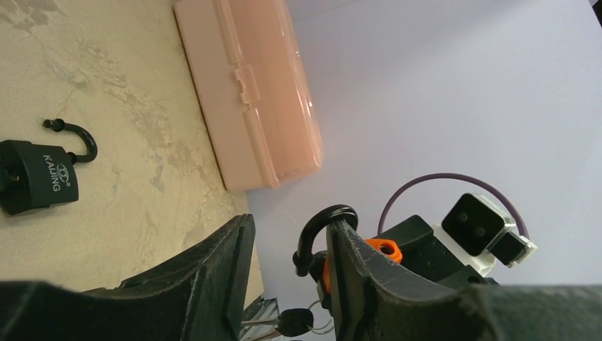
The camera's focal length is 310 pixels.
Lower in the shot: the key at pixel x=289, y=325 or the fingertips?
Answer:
The key at pixel x=289, y=325.
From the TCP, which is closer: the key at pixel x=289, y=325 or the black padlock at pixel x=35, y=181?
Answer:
The key.
